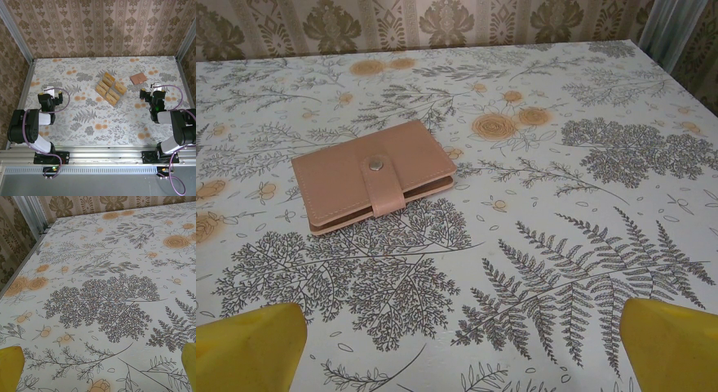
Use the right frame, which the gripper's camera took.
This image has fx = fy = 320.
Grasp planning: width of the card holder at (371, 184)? about 103 millimetres
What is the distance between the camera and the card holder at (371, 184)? about 213 millimetres
